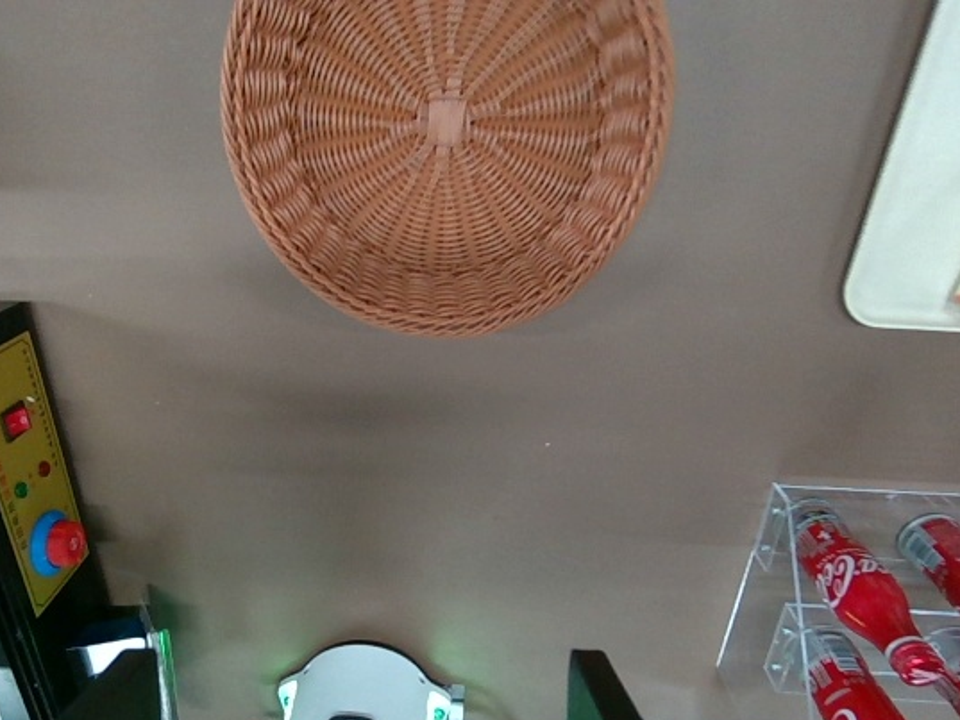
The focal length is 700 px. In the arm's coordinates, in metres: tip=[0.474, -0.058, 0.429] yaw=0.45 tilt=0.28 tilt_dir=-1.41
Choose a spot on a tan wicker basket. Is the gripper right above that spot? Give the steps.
Tan wicker basket: pixel (446, 159)
Where the gripper would land: (444, 281)
Error right in the image ≈ 0.000 m
Error up in the image ≈ 0.087 m
Image right, in the arm's axes = (cos(yaw), sin(yaw)) = (cos(0.45), sin(0.45)) = (0.900, 0.435)
Image up, in the arm's axes = (-sin(yaw), cos(yaw)) = (-0.435, 0.900)
Move = error right * image right + error up * image up = 0.000 * (0.900, 0.435) + 0.087 * (-0.435, 0.900) = (-0.038, 0.078) m
New position = tip + move = (0.474, -0.058) + (-0.038, 0.078) = (0.436, 0.020) m
Distance to move = sqrt((-0.038)^2 + 0.078^2) = 0.087 m
Lined up (within 0.02 m)? 0.087 >= 0.02, so no
